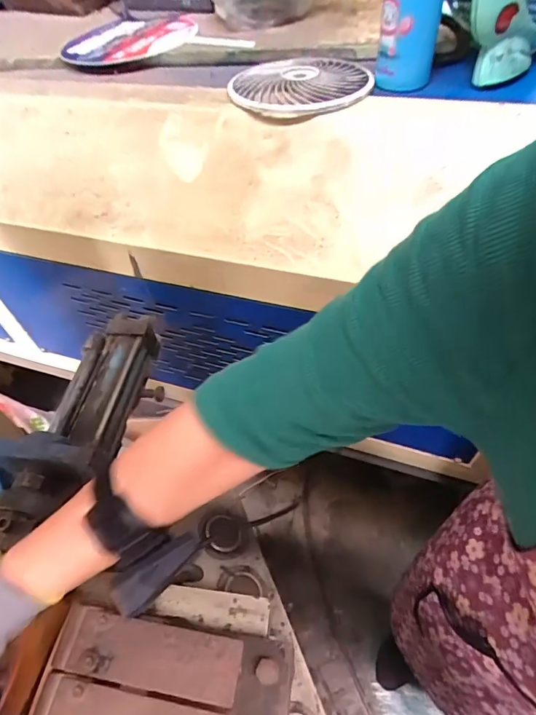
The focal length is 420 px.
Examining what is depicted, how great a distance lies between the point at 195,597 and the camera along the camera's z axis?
49.1cm

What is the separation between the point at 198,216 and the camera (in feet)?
1.834

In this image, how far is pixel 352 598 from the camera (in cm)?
134.2

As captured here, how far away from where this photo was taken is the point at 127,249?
2.002ft

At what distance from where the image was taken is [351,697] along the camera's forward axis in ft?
3.804

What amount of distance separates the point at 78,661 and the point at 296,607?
109.4cm

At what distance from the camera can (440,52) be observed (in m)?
0.572

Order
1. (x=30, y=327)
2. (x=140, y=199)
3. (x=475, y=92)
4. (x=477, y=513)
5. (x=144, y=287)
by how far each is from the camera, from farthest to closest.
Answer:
(x=30, y=327), (x=144, y=287), (x=140, y=199), (x=475, y=92), (x=477, y=513)

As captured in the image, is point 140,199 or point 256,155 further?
point 140,199

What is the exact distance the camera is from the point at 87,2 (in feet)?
3.152

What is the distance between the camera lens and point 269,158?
525mm

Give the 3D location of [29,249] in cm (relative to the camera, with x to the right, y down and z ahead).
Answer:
(-39.4, -17.9, 69.3)

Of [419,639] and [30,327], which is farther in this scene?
[30,327]

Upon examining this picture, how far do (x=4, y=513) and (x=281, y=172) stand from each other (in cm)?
48.5

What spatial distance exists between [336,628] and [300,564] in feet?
0.669

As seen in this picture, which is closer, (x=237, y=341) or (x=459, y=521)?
(x=459, y=521)

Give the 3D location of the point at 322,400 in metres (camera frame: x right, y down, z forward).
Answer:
(0.033, 0.026, 0.259)

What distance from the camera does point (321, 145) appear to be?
0.512m

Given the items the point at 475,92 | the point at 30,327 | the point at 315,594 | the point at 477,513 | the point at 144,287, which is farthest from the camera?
the point at 315,594

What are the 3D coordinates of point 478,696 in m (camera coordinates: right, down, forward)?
(0.248, 0.400, 0.495)

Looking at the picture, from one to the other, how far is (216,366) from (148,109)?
41.4 centimetres

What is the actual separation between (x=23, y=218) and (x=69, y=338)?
31.3 centimetres

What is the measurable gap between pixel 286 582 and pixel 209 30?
1.453 meters
